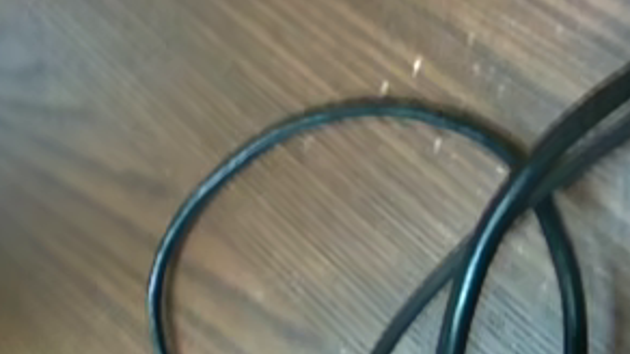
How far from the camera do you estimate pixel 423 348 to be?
0.576ft

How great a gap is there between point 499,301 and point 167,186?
0.386 feet

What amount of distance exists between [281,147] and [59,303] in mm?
136

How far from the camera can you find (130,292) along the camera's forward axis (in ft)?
0.814

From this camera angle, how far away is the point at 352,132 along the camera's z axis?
0.185m

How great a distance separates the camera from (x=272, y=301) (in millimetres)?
206

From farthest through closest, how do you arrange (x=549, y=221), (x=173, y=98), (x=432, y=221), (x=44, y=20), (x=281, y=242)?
(x=44, y=20)
(x=173, y=98)
(x=281, y=242)
(x=432, y=221)
(x=549, y=221)

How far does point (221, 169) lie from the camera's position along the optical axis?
215 mm

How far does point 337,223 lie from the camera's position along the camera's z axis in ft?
0.622

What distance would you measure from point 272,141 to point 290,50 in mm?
25

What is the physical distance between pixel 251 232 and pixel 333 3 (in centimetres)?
7.0

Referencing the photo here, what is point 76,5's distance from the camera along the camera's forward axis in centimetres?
25.3

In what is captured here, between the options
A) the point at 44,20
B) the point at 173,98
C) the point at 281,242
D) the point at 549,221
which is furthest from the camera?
the point at 44,20

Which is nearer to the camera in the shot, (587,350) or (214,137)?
(587,350)

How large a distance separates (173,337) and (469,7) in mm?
145

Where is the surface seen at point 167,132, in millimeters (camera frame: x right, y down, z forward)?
(-48, -14, 229)

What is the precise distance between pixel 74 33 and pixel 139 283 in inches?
3.67

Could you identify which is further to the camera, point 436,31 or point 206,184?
point 206,184

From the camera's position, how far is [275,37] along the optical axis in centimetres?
19.8

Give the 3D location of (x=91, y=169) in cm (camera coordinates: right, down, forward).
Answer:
(-8.2, -0.3, 25.6)

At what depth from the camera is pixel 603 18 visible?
0.145m

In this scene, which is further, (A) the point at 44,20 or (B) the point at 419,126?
(A) the point at 44,20

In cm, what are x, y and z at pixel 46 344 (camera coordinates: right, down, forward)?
(-11.3, 7.0, 28.7)
